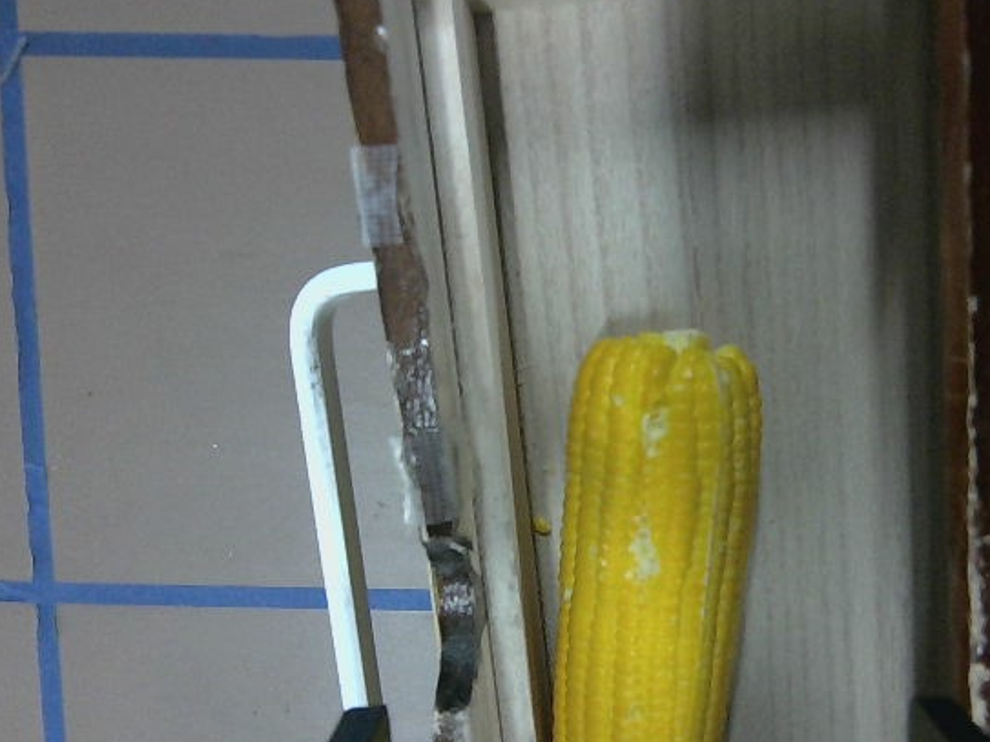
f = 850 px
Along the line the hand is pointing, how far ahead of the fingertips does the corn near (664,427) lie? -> about 57 millimeters
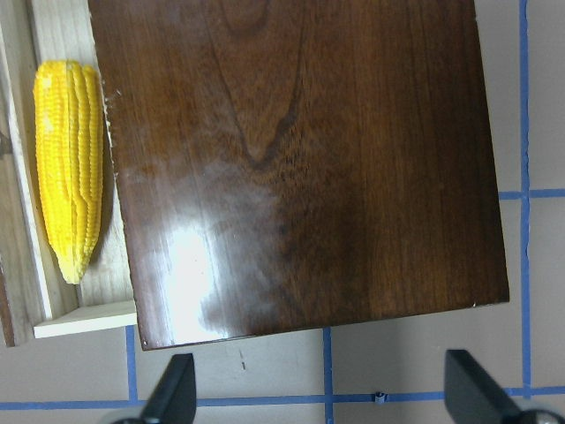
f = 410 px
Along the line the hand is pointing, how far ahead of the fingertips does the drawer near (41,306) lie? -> about 178 millimeters
